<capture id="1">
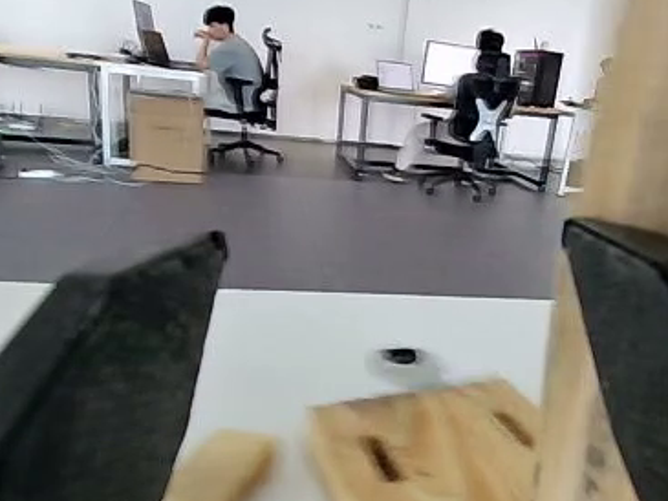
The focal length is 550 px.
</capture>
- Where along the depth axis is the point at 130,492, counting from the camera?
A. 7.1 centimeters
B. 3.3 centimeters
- A
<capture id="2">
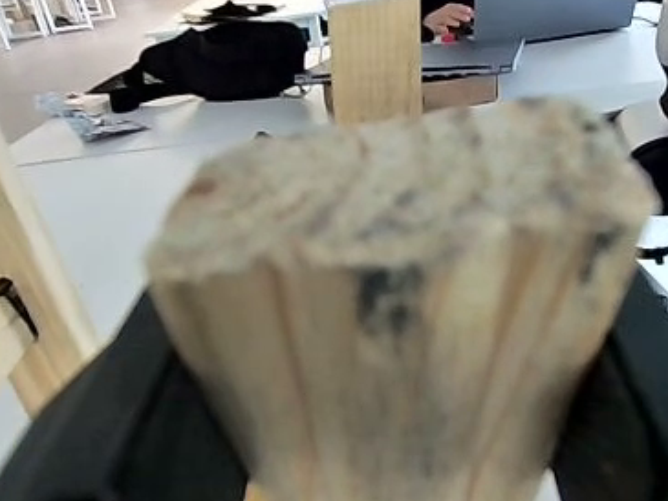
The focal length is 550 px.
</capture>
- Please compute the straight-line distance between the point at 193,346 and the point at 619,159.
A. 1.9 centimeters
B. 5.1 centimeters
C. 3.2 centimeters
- B
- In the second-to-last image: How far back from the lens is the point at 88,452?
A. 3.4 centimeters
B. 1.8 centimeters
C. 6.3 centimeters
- C
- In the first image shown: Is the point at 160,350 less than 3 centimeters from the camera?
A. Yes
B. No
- B
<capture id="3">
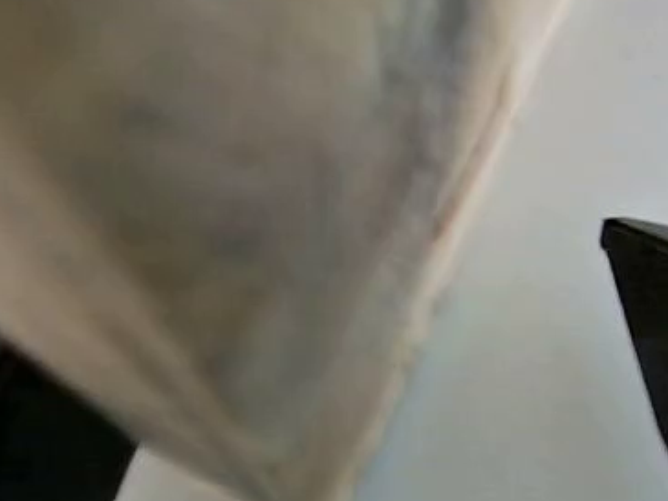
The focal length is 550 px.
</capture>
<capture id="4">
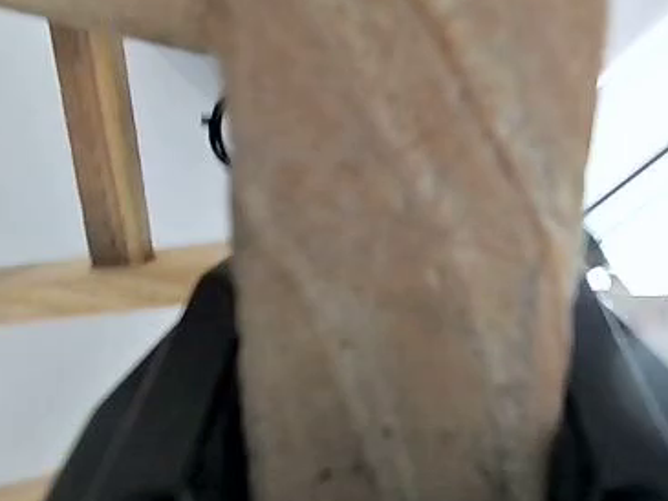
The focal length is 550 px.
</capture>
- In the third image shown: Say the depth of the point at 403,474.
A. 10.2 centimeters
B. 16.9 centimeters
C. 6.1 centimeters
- A
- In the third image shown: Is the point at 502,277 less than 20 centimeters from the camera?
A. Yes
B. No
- A
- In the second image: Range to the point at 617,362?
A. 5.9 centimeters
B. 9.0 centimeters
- A
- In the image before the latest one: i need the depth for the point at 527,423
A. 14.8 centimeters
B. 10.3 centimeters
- B
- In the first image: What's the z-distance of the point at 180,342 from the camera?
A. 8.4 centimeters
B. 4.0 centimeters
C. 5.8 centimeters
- A
